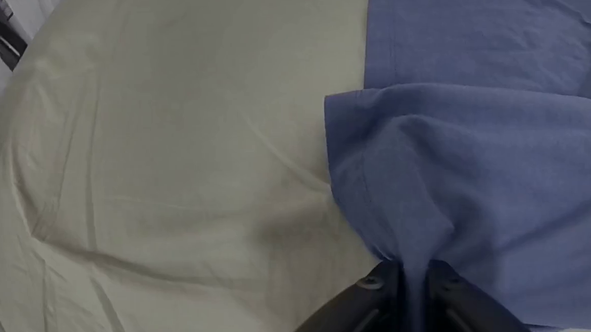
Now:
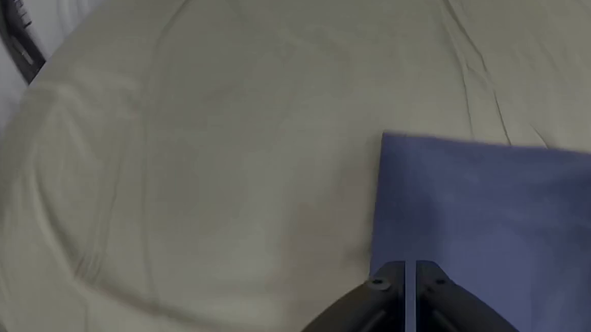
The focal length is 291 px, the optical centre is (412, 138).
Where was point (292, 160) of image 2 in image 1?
[236, 79]
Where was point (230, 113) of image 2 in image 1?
[180, 42]
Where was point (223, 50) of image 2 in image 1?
out of view
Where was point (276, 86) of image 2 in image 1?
[230, 8]
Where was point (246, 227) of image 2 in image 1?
[180, 160]
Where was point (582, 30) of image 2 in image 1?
out of view
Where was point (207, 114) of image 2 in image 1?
[158, 49]
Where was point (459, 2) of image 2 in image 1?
out of view
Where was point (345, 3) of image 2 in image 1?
out of view
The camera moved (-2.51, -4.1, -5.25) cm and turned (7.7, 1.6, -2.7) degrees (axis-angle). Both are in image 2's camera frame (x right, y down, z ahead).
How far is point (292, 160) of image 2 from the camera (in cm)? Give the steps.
Match in image 1: (236, 79)
Lens distortion: too large to triangulate
Estimated depth ≈ 22.6 cm
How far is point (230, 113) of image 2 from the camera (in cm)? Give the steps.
Match in image 1: (180, 42)
Lens distortion: too large to triangulate
Estimated depth ≈ 24.5 cm
